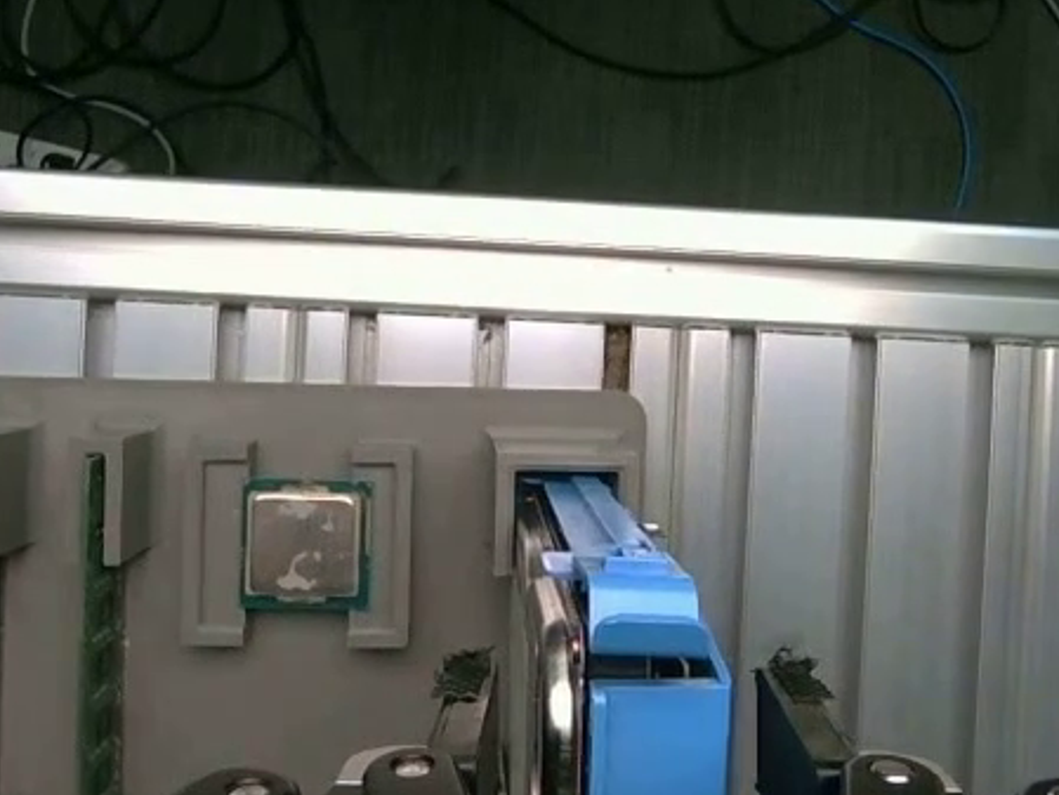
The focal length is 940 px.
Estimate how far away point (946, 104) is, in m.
1.133
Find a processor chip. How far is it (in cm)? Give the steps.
Pixel: (303, 527)
Edge pixels: (305, 482), (305, 607)
Apparent size = 607 - 482 = 125 px
Real size ≈ 3.6 cm
Depth = focal length * real size / apparent size = 940 * 3.6 / 125 = 27.1 cm
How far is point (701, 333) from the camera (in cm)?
29.4
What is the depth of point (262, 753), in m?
0.278
